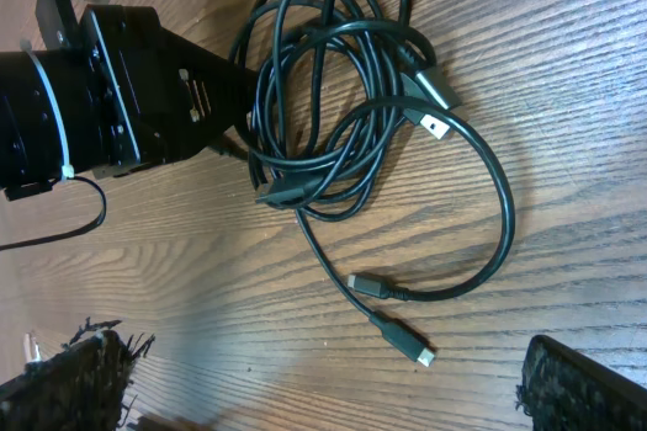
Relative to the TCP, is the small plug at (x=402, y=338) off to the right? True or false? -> True.
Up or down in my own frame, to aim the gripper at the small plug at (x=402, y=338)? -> Down.
